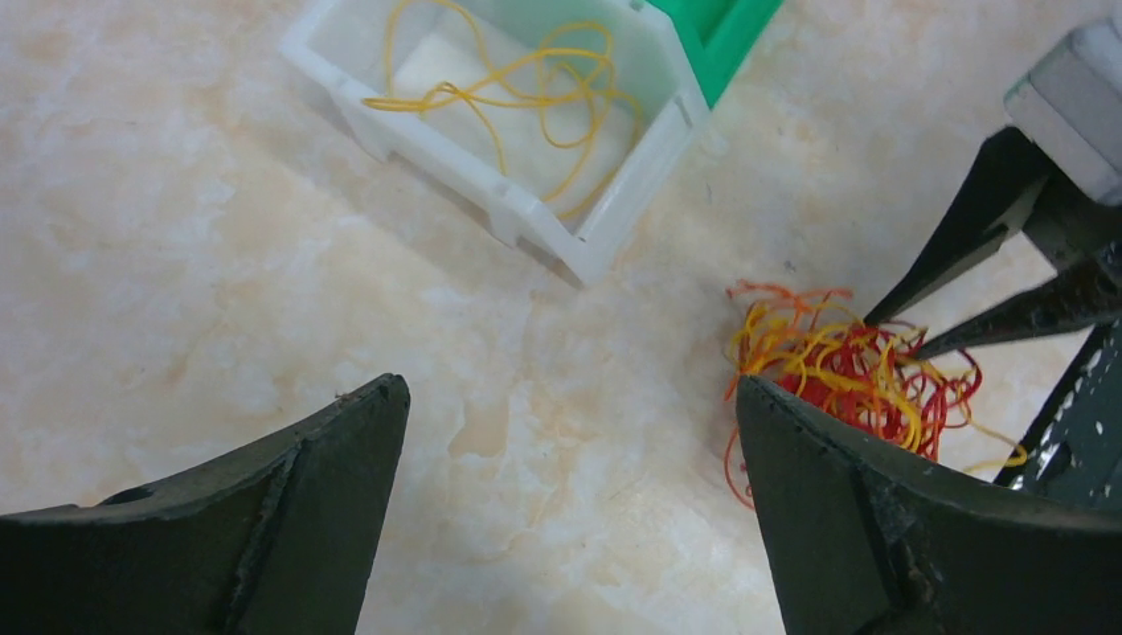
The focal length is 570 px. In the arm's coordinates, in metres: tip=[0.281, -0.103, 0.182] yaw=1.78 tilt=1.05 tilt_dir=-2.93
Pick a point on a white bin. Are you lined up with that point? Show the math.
White bin: at (332, 45)
Spot straight below the gripper: (576, 409)
Offset right in the image ≈ -0.116 m
Offset up in the image ≈ 0.171 m
Image right, in the arm's axes = (cos(yaw), sin(yaw)) = (cos(1.78), sin(1.78)) = (-0.208, 0.978)
Image up, in the arm's axes = (-sin(yaw), cos(yaw)) = (-0.978, -0.208)
Move = offset right · image right + offset up · image up = -0.116 · (-0.208, 0.978) + 0.171 · (-0.978, -0.208) = (-0.143, -0.149) m
New position = tip + move = (0.281, -0.103) + (-0.143, -0.149) = (0.138, -0.252) m
Distance to move = √((-0.143)² + (-0.149)²) = 0.207 m
Lined up (within 0.02 m)? 0.207 ≥ 0.02, so no
